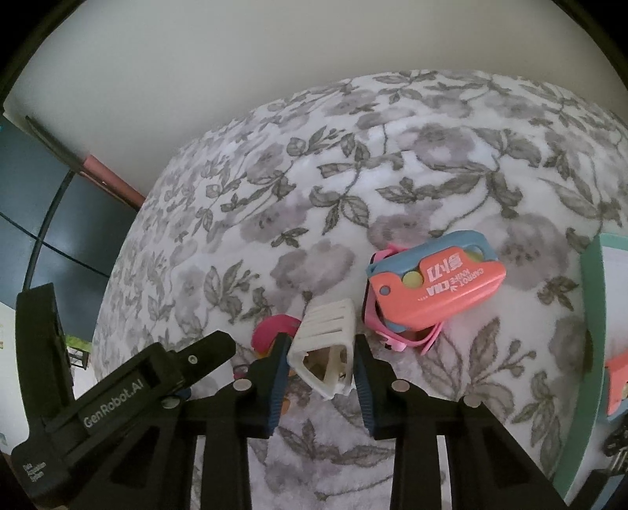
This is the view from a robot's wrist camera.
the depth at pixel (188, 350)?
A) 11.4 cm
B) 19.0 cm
A
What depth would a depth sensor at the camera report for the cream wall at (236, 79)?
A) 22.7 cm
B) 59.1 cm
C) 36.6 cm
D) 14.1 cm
C
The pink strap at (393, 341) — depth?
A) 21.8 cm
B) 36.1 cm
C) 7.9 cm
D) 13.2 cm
D
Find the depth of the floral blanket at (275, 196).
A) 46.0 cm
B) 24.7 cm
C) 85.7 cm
B
